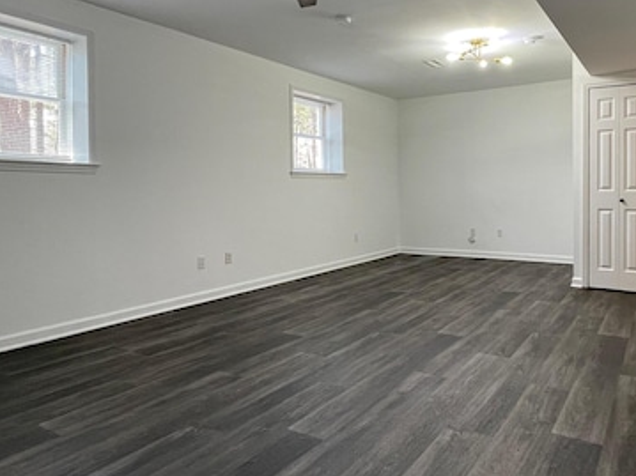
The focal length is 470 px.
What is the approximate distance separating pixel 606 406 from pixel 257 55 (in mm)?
4604

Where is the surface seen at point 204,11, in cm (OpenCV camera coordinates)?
(-87, -185, 389)

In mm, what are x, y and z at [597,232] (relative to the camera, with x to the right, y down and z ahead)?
(2925, -50, 4439)

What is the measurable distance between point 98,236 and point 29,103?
1.09m

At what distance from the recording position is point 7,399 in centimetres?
291

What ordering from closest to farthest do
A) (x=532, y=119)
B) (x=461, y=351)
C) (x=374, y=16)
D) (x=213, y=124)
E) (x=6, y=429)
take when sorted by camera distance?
(x=6, y=429), (x=461, y=351), (x=374, y=16), (x=213, y=124), (x=532, y=119)

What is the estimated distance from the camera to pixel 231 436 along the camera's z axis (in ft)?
7.42

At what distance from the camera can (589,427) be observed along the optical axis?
198 centimetres

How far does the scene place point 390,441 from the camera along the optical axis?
81.2 inches

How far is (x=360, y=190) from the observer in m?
6.88

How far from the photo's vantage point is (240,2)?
3.64 meters

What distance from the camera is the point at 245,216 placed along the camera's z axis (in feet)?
17.3

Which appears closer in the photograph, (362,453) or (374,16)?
(362,453)

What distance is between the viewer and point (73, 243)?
4027 millimetres

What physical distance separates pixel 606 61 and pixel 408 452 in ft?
12.3

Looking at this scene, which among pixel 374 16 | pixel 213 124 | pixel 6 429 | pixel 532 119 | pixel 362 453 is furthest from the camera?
pixel 532 119

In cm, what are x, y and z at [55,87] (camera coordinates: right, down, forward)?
(-194, -119, 398)

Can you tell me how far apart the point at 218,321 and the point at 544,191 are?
4562 millimetres

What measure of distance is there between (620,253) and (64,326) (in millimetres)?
4925

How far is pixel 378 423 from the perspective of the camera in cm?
222

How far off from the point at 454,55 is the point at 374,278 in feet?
8.93

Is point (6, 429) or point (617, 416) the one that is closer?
point (617, 416)
